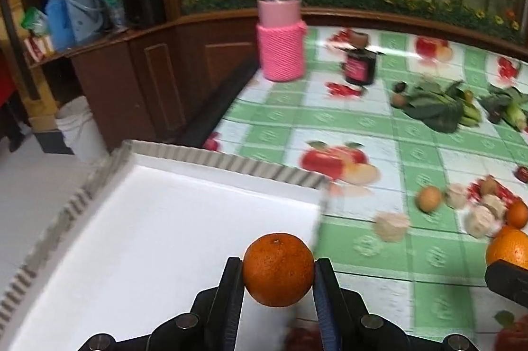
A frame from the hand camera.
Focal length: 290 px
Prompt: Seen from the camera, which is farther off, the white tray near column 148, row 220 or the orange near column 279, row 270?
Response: The white tray

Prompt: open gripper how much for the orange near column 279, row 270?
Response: 2.8 cm

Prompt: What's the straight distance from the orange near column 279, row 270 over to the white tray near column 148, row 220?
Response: 19.7 cm

